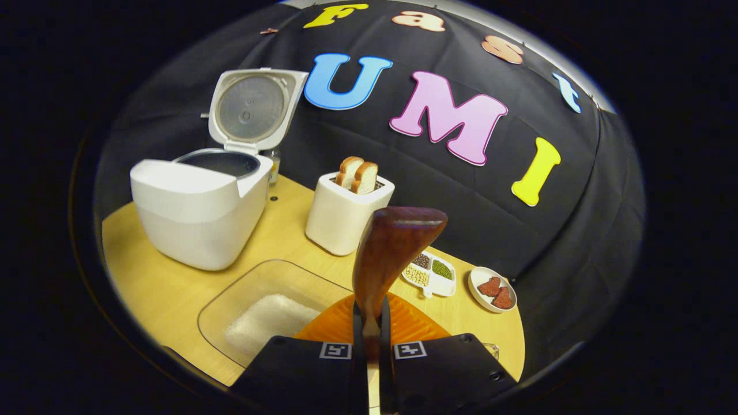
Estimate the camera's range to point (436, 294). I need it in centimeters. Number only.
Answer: 36.1
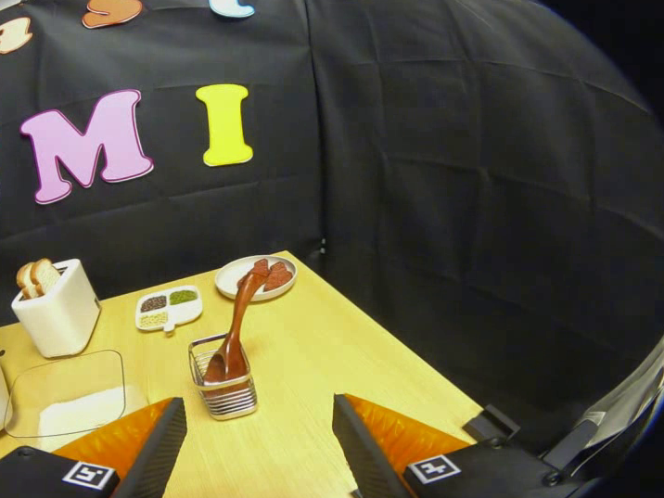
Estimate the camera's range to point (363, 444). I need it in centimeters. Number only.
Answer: 9.0
